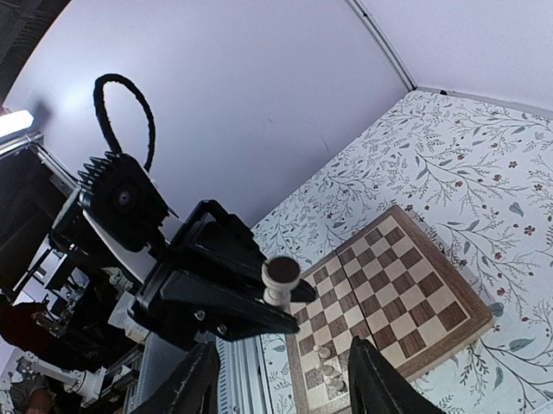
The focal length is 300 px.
distance from camera to pixel [459, 46]?
Close to 0.51 meters.
Pixel [413, 291] is how far from the camera?
Close to 0.36 meters.
Estimate the camera's range to pixel [490, 105].
About 0.51 meters.
Estimate the distance from the camera to pixel [96, 56].
Approximately 0.67 meters.
Pick the farther one: pixel [251, 357] or pixel [68, 345].
Pixel [68, 345].
Guess how far pixel [423, 136] is from the lens.
It's roughly 0.62 meters from the lens.
